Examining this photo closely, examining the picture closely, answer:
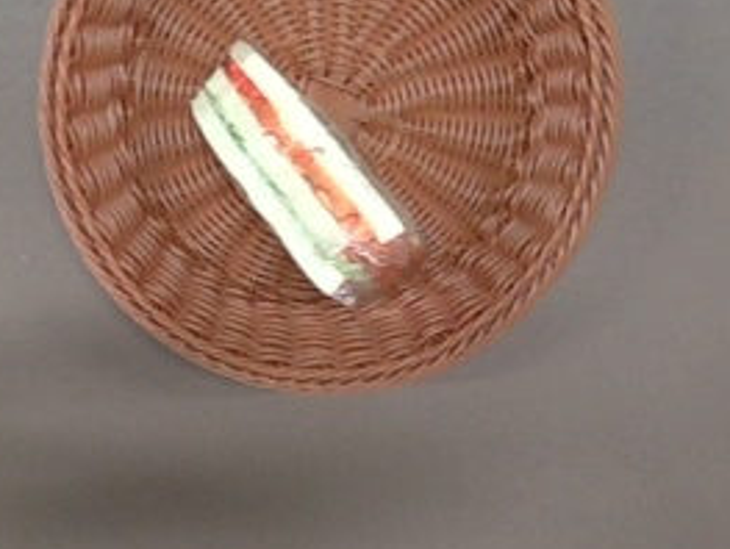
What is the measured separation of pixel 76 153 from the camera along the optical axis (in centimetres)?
56.0

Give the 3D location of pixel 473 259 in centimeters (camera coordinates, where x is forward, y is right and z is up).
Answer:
(61.0, 5.9, 0.7)

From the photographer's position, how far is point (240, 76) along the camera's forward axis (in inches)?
22.09

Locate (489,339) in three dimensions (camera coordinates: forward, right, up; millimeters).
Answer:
(589, 67, -36)

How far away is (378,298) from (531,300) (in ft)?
0.286

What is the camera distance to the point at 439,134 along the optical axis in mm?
605

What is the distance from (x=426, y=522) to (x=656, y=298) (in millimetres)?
192

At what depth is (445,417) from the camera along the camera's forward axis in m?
0.651

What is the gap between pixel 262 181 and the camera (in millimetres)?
536

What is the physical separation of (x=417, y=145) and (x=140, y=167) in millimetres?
152

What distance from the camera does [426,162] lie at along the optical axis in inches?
23.91

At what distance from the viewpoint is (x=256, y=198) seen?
0.534 m

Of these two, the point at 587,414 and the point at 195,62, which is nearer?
the point at 195,62

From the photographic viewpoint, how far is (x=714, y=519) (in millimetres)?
678

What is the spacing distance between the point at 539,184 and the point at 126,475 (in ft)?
0.973

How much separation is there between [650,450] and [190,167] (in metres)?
0.325

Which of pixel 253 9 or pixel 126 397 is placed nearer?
pixel 253 9

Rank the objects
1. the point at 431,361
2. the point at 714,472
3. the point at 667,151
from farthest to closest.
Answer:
the point at 714,472, the point at 667,151, the point at 431,361

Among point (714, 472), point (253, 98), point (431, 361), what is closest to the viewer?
point (253, 98)

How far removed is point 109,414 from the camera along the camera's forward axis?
63.4 cm

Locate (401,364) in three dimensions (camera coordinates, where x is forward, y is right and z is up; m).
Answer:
(0.589, 0.019, -0.050)

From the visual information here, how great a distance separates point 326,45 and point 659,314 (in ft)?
0.816

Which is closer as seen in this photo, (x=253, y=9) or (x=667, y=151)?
(x=253, y=9)
